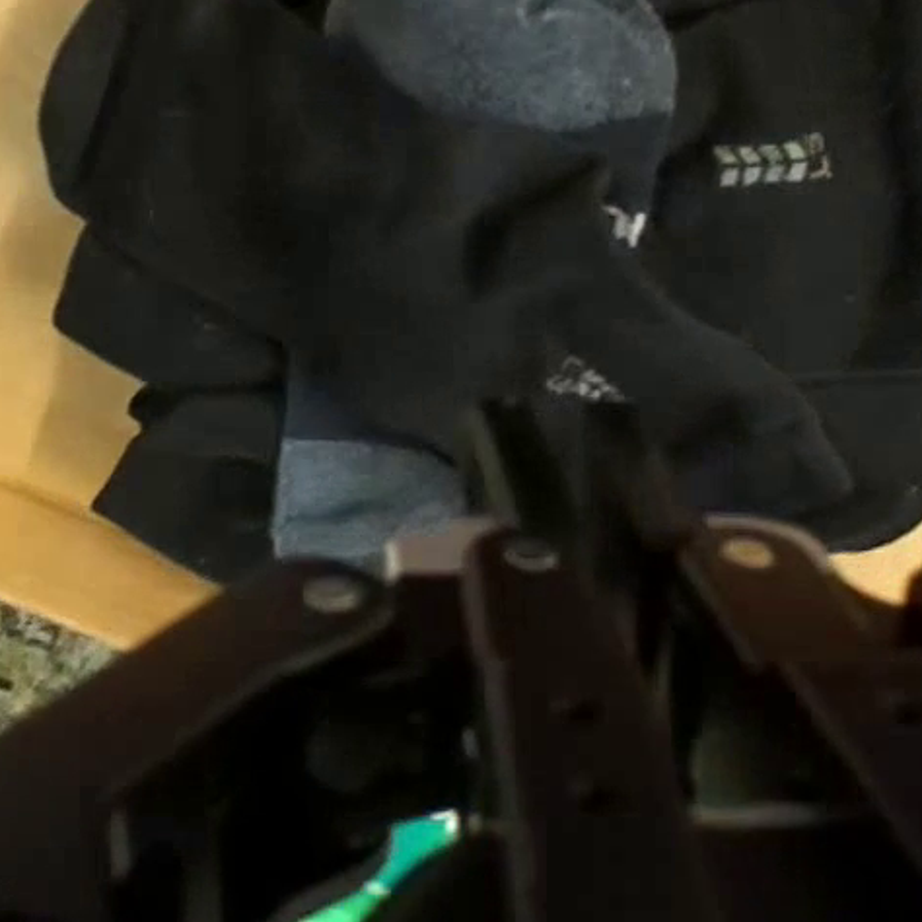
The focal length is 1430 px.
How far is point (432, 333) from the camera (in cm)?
30.4
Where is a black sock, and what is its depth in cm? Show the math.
Pixel: (380, 226)
Opposite edges: (51, 71), (842, 471)
Apparent span = sqrt((842 - 51)^2 + (471 - 71)^2) = 886 px
True span: about 19.8 cm
Depth = focal length * true span / apparent span = 1430 * 19.8 / 886 = 32.0 cm
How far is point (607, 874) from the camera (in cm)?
8.0
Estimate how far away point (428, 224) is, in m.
0.292
